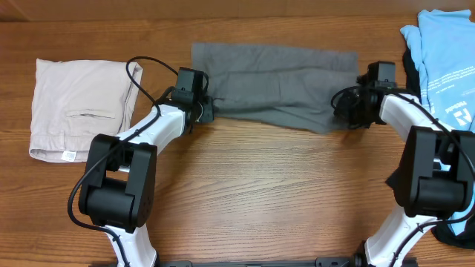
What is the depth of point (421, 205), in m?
0.50
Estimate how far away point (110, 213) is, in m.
0.48
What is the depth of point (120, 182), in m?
0.51
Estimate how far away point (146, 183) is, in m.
0.49
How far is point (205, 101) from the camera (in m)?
0.86
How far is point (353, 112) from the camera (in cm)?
84.6
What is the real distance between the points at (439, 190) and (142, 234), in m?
0.48
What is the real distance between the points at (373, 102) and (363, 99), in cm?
12.4
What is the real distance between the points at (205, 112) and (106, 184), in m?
0.41
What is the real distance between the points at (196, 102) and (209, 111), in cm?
6.2
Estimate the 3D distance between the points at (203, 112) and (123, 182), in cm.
38.9
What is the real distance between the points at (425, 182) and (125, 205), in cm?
43.7
